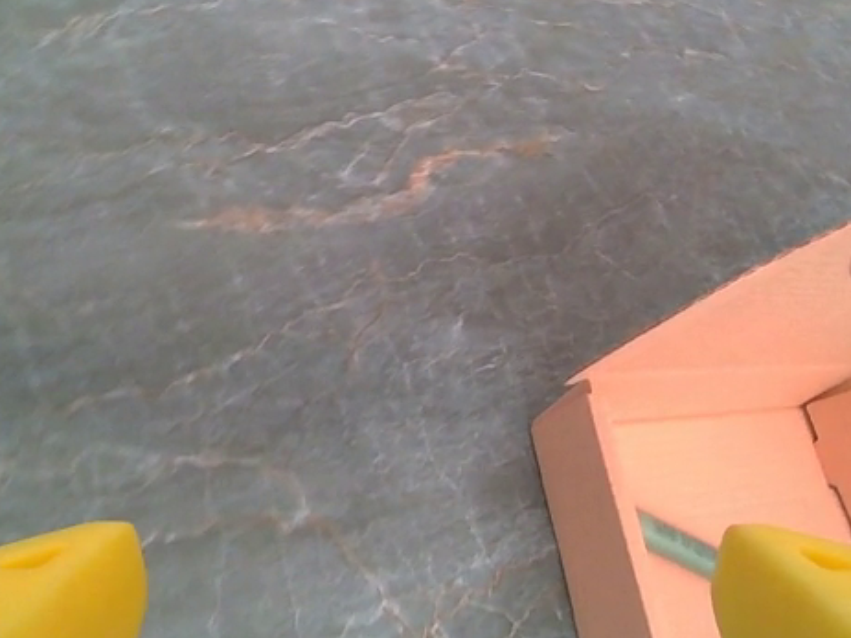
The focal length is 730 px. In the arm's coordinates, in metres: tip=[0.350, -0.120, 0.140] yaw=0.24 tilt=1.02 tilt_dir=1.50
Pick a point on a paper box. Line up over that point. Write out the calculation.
Paper box: at (748, 409)
Going straight down, the gripper lands at: (224, 623)
Gap right in the picture ≈ 0.207 m
Gap up in the picture ≈ 0.086 m
Picture right, in the arm's axes = (cos(yaw), sin(yaw)) = (cos(0.24), sin(0.24)) = (0.971, 0.238)
Picture up, in the arm's axes = (-sin(yaw), cos(yaw)) = (-0.238, 0.971)
Move = gap right · picture right + gap up · picture up = 0.207 · (0.971, 0.238) + 0.086 · (-0.238, 0.971) = (0.181, 0.133) m
New position = tip + move = (0.350, -0.120) + (0.181, 0.133) = (0.531, 0.013) m
Length of the move = √(0.181² + 0.133²) = 0.225 m
Lined up already (within 0.02 m)? 0.225 ≥ 0.02, so no
